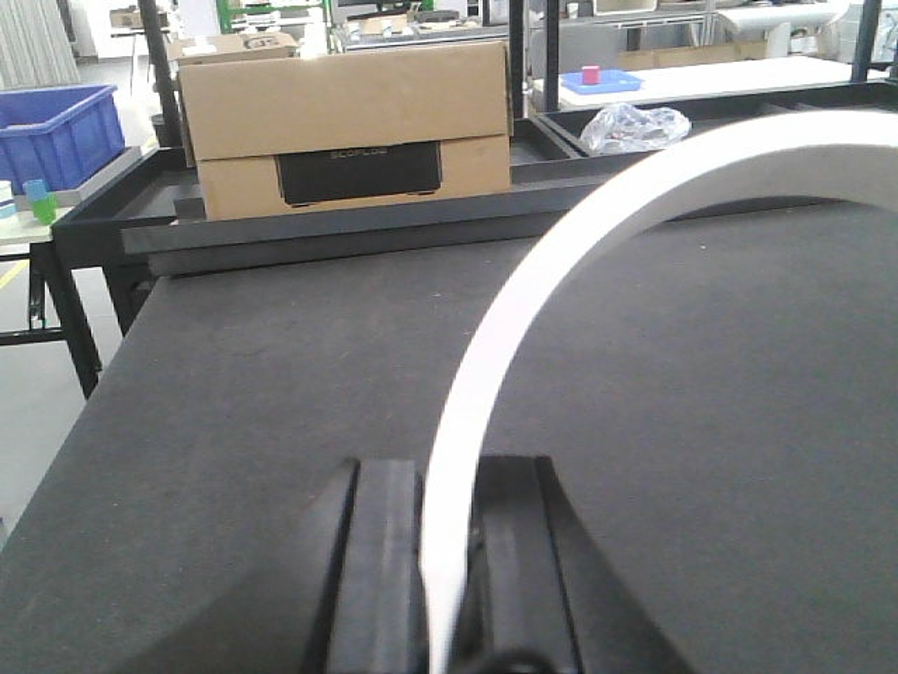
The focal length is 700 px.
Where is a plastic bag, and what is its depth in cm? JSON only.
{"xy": [622, 129], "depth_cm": 181.9}
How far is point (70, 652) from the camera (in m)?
0.474
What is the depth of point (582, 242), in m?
0.131
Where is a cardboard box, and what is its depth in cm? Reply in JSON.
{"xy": [357, 129], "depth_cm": 101.1}
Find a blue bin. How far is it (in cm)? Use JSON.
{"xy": [61, 134], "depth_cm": 151.1}
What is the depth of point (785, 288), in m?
0.889
